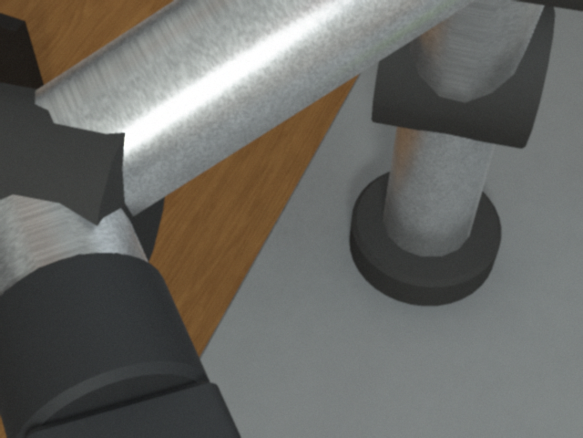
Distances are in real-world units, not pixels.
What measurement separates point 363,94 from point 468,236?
0.202m

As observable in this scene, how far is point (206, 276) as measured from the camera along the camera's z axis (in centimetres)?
170.1

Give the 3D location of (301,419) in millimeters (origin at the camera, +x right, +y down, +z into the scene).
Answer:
(7, 141, 637)

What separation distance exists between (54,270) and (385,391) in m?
0.376

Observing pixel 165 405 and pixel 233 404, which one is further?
pixel 233 404

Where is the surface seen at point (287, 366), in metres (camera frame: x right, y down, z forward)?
(-0.003, 0.108, 0.662)

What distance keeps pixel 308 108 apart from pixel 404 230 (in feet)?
4.348

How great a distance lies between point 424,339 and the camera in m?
0.676

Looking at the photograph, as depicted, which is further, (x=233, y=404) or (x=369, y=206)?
(x=369, y=206)

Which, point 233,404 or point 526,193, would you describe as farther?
point 526,193

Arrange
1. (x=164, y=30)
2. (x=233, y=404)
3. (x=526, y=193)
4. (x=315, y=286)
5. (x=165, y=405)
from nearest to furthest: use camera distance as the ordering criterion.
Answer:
(x=165, y=405)
(x=164, y=30)
(x=233, y=404)
(x=315, y=286)
(x=526, y=193)

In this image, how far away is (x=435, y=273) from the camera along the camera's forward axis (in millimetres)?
670

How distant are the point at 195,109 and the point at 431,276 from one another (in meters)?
0.350

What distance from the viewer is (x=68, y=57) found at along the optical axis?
2.053 meters

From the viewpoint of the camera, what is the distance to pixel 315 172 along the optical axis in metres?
0.773

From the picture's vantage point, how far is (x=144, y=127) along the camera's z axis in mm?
360

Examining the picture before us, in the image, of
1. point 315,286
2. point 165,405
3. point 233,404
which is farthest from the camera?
point 315,286

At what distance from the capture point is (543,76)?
51.9 centimetres

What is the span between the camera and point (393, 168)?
64.1cm

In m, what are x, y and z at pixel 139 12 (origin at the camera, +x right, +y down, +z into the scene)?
(-0.362, -0.493, 2.149)

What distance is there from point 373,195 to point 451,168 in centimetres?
12.5

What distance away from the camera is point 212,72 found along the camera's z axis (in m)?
0.356

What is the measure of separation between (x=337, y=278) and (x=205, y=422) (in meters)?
0.407
